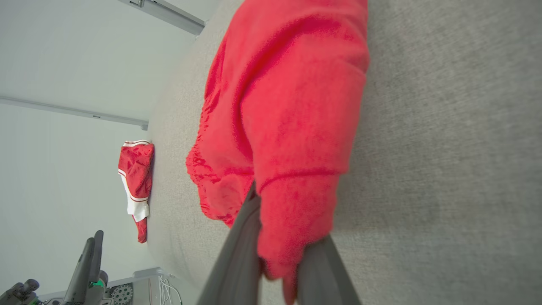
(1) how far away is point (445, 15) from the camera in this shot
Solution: It's 8.8 centimetres away.
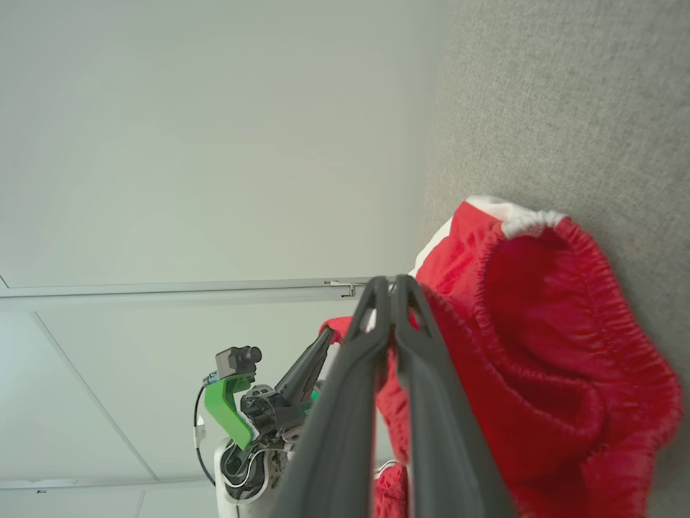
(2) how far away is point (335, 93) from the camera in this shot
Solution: It's 60.4 centimetres away.
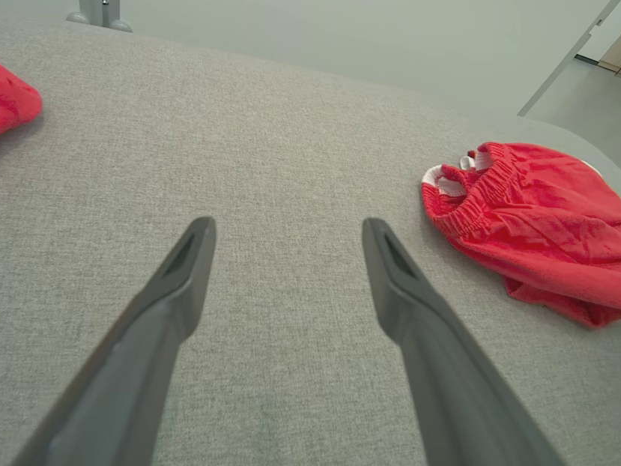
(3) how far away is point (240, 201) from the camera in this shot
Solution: It's 22.6 centimetres away.
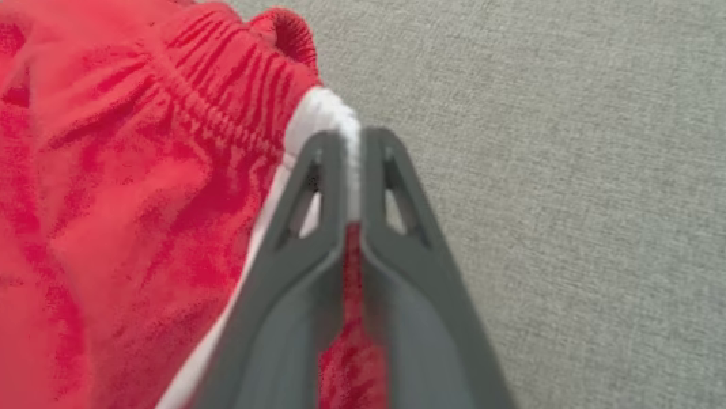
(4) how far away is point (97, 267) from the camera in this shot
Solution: It's 12.6 centimetres away.
